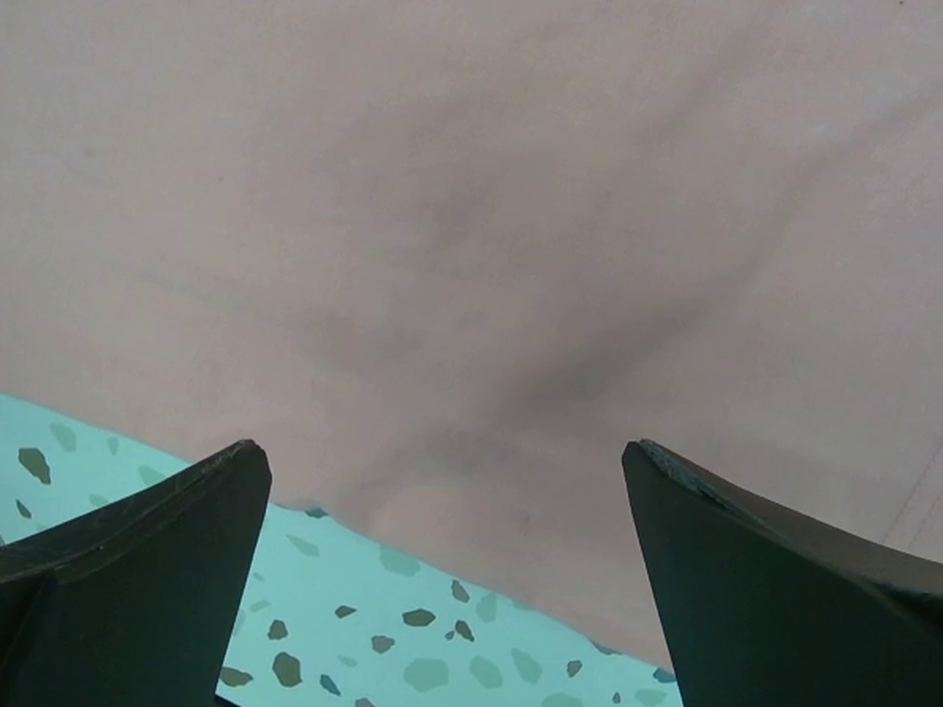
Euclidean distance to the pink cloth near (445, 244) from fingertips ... 8.1 centimetres
